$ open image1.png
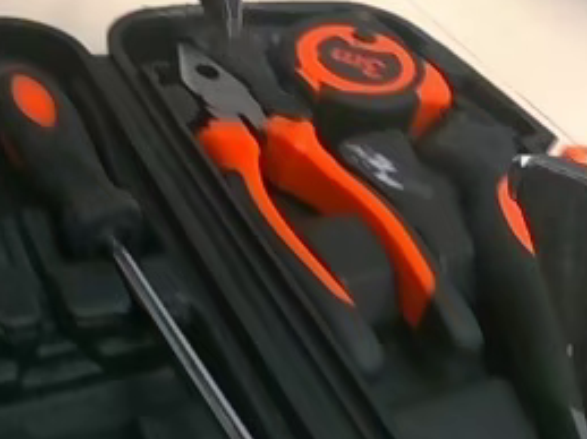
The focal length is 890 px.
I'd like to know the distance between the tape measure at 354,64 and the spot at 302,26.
30 mm
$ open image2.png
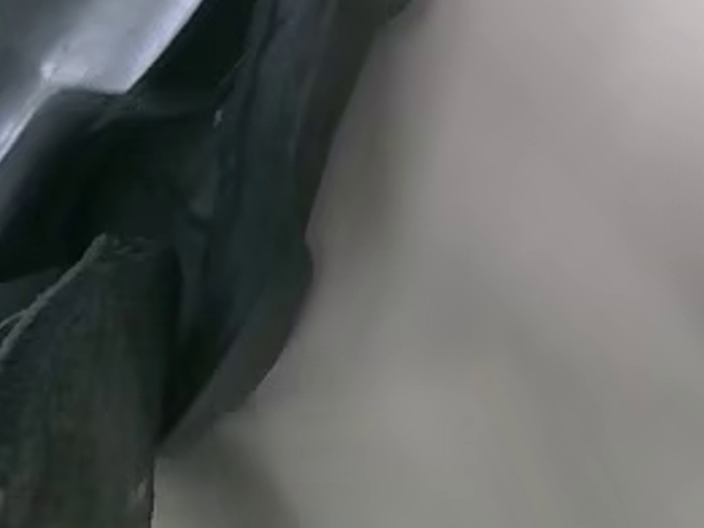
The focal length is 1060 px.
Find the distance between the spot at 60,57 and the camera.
99 mm
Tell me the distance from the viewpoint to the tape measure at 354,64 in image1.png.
345 mm
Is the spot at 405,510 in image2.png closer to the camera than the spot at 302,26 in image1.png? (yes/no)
yes
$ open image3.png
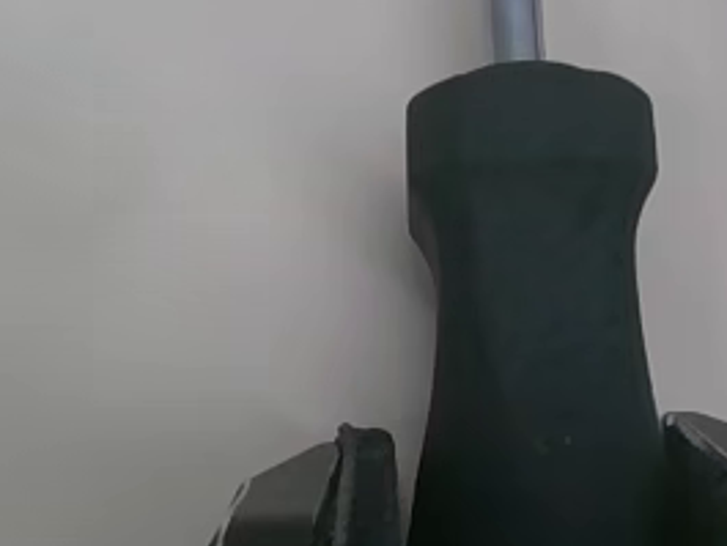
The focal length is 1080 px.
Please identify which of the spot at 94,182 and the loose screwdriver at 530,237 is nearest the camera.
the loose screwdriver at 530,237
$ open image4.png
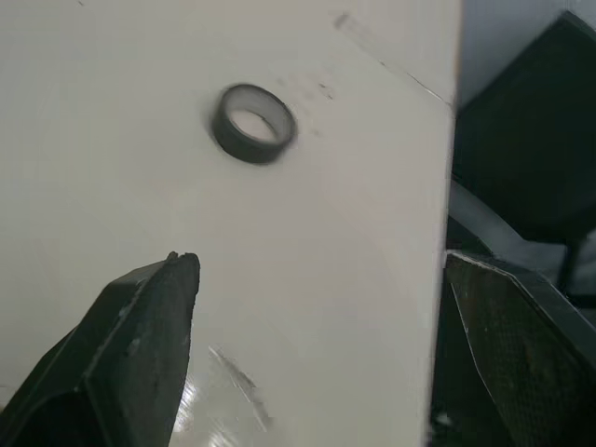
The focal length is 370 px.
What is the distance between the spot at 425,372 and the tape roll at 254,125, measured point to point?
180 mm
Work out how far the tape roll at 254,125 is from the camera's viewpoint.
233 mm
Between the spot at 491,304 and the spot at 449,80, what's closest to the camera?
the spot at 491,304
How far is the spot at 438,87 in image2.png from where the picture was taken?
114 mm
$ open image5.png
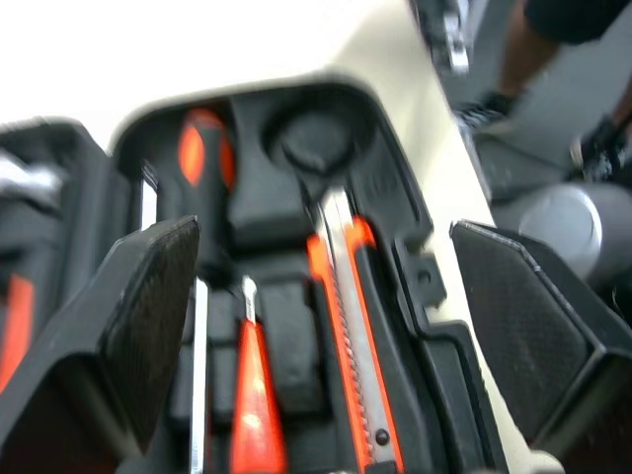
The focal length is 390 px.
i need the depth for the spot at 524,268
68 mm
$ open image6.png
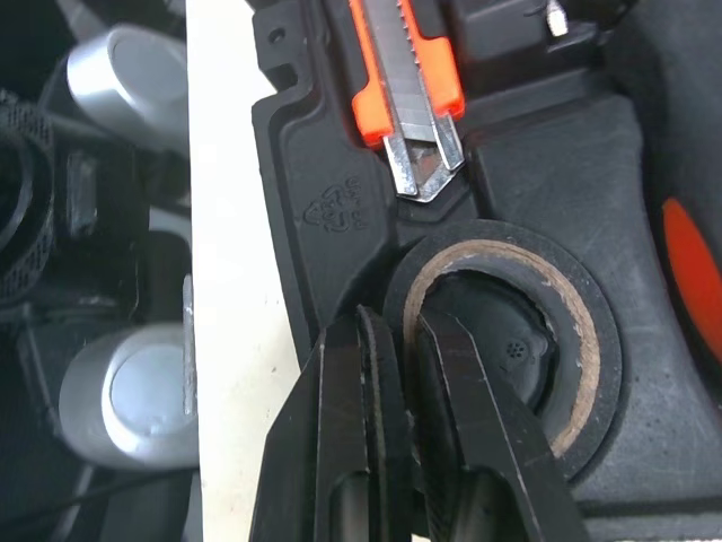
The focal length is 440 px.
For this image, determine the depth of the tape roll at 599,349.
85 mm
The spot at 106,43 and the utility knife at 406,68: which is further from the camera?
the spot at 106,43
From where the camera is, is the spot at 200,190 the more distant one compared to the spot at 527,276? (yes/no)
yes
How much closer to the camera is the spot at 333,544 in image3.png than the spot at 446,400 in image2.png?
42 mm
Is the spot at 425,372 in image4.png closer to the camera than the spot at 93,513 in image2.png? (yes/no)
no
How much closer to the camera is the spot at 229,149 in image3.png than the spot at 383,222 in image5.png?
70 mm
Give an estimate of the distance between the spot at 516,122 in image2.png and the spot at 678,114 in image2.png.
17 mm
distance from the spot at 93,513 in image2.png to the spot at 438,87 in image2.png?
58 mm
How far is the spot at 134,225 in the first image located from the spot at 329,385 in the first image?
70 mm
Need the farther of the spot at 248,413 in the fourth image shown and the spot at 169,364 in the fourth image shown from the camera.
the spot at 248,413 in the fourth image shown
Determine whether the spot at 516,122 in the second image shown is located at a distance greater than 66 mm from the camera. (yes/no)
yes
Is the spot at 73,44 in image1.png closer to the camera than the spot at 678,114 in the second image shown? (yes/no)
no
